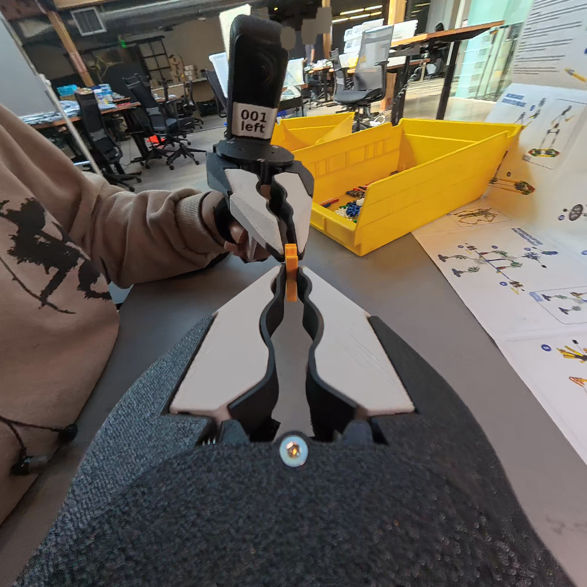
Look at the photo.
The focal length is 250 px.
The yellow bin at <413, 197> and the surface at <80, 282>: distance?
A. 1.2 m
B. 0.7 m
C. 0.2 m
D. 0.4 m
D. 0.4 m
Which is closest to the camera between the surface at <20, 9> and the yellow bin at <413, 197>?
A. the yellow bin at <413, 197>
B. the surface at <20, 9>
A. the yellow bin at <413, 197>
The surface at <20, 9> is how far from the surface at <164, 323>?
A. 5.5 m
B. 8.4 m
B. 8.4 m
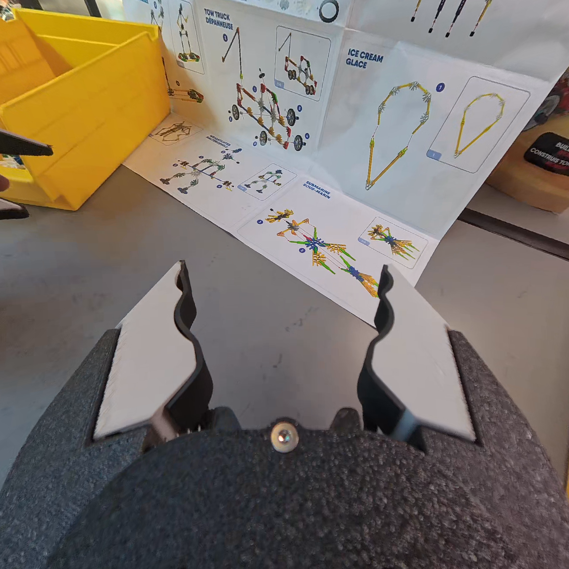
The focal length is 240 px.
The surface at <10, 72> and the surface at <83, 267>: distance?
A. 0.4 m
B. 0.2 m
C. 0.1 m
A. 0.4 m
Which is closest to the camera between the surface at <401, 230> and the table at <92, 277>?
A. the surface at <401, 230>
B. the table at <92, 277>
B. the table at <92, 277>
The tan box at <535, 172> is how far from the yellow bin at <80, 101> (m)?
0.5 m.
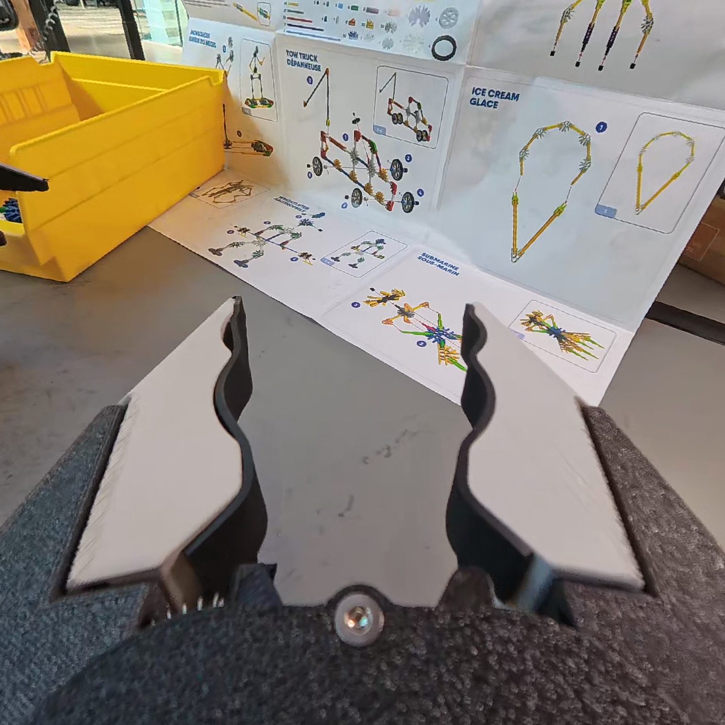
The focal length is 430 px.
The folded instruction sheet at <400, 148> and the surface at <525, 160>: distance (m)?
0.1 m.
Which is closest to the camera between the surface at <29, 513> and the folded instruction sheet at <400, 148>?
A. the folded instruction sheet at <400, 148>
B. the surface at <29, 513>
B. the surface at <29, 513>
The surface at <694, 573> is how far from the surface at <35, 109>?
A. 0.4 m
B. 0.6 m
B. 0.6 m
